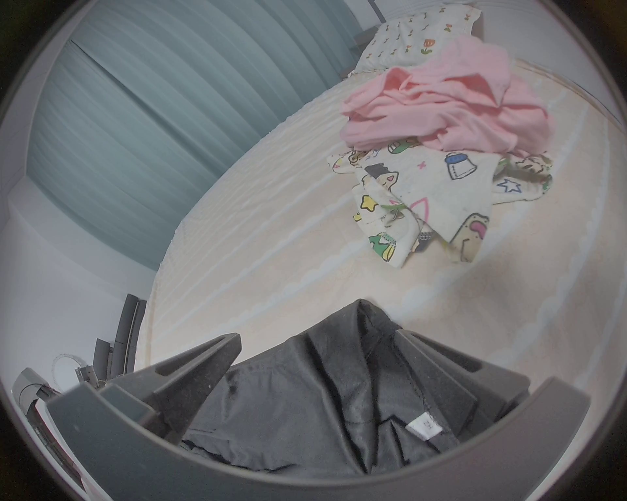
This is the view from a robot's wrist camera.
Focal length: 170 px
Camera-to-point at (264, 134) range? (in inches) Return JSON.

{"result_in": 44.0}

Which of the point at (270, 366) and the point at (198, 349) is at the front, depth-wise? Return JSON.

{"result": "point at (198, 349)"}

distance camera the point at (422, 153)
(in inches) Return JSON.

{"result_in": 4.8}

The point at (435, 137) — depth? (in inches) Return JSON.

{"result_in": 4.4}

